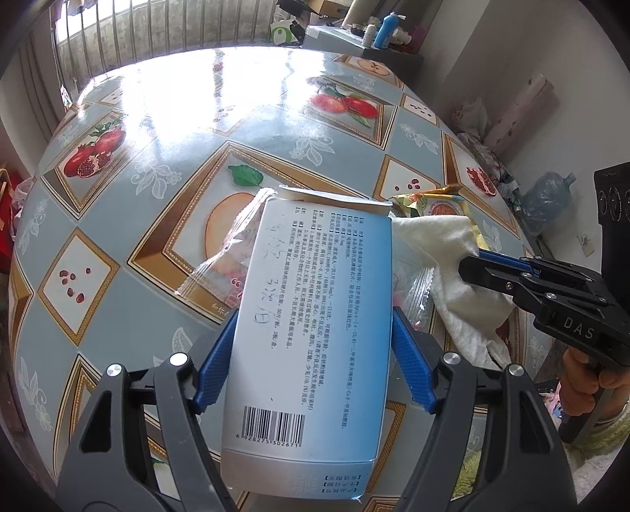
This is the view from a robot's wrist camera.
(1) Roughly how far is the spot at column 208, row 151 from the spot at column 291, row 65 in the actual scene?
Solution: 24.5 cm
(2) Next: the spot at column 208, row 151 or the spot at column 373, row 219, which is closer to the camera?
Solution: the spot at column 373, row 219
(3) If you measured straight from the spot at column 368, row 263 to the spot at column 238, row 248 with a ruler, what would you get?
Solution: 8.5 cm
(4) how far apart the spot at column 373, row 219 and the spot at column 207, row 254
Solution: 10.4 cm
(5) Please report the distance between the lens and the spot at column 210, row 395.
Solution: 6.7 cm
